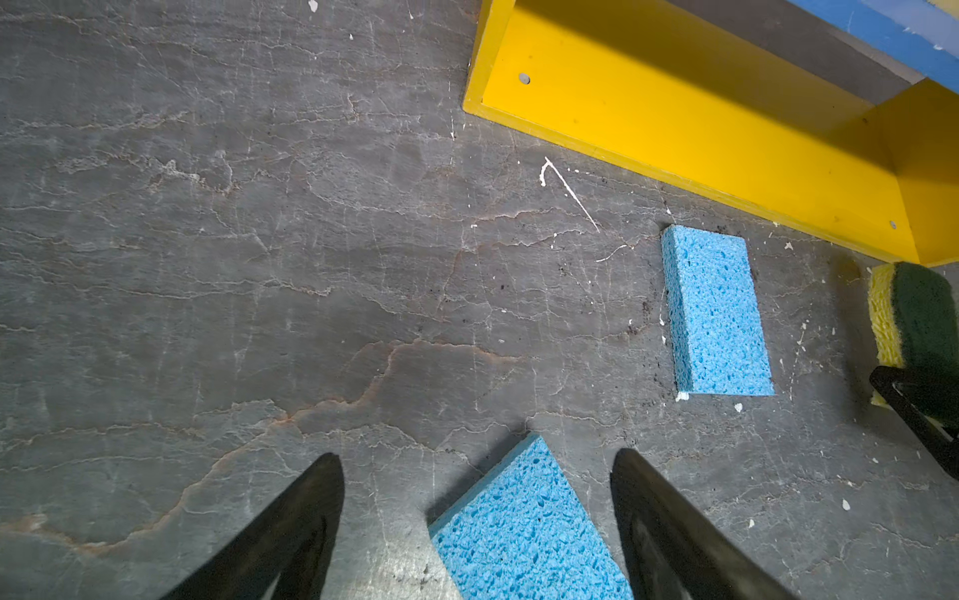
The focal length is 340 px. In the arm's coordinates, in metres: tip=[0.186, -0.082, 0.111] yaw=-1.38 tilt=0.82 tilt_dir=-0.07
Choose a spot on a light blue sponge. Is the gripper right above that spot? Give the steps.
Light blue sponge: at (523, 534)
Going straight down, the gripper lands at: (426, 440)
Offset right in the picture: about 0.051 m
Offset up in the picture: about -0.045 m
Picture right, in the arm's axes = (cos(yaw), sin(yaw)) = (cos(-1.38), sin(-1.38)) = (0.190, -0.982)
Picture up, in the arm's axes = (-sin(yaw), cos(yaw)) = (0.982, 0.190)
Move = offset right * picture right + offset up * picture up = 0.051 * (0.190, -0.982) + (-0.045) * (0.982, 0.190) = (-0.035, -0.059) m
New position = tip + move = (0.186, -0.082) + (-0.035, -0.059) = (0.151, -0.141) m
Length of the move = sqrt((-0.035)^2 + (-0.059)^2) = 0.069 m
Lined up (within 0.02 m)? 0.069 >= 0.02, so no
